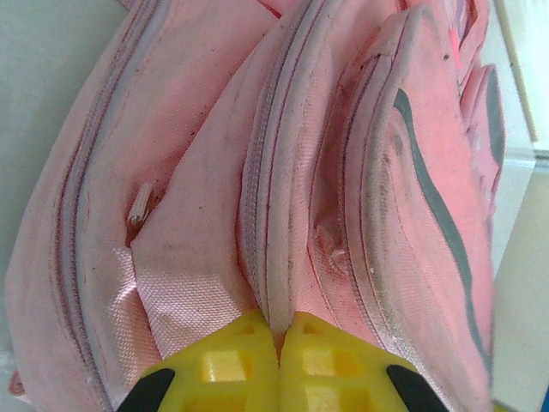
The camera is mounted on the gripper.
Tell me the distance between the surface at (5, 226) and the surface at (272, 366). 14.0 cm.
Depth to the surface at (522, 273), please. 72.4 cm.
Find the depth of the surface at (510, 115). 56.2 cm.
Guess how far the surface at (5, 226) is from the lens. 14.2 cm.
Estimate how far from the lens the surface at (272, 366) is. 6.4 cm.
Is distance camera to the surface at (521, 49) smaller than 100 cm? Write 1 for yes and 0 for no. 1
